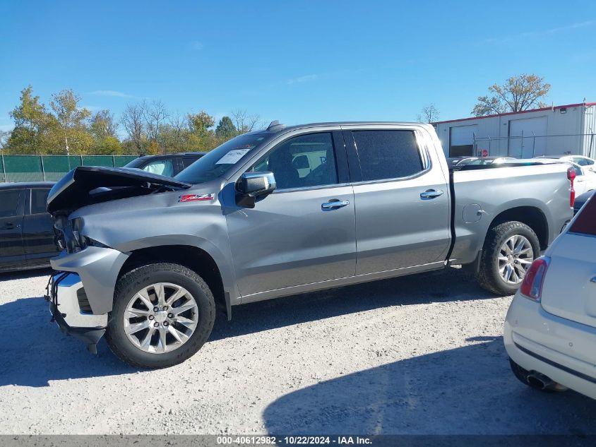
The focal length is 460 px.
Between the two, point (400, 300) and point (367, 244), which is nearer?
point (367, 244)

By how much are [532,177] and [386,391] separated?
330 centimetres

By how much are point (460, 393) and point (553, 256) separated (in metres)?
1.18

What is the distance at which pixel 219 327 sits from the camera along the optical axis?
4746 millimetres

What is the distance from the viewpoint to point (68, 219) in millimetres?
3840

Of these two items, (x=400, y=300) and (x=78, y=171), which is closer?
(x=78, y=171)

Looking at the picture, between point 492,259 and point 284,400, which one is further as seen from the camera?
point 492,259

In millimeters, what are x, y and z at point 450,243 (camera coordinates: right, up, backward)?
(1621, -218, -4904)

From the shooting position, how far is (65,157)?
29880 millimetres

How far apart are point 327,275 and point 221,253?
108 cm

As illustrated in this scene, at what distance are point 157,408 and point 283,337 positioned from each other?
1433 millimetres

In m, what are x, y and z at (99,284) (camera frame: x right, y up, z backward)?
(-1.52, -0.47, -3.54)

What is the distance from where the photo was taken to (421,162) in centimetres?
488

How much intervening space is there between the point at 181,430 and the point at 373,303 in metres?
2.81

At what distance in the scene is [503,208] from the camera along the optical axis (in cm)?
509

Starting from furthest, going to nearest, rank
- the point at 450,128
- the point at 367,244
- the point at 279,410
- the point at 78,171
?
the point at 450,128 → the point at 367,244 → the point at 78,171 → the point at 279,410

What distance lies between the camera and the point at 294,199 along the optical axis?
13.7 feet

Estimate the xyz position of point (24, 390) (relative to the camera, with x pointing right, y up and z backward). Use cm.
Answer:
(-212, -129, -356)

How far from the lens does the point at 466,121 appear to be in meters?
32.2

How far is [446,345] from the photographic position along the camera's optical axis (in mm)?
4013

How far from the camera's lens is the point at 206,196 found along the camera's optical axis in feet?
12.9

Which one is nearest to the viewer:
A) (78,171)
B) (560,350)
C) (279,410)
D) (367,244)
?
(560,350)

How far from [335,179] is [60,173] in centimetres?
3028
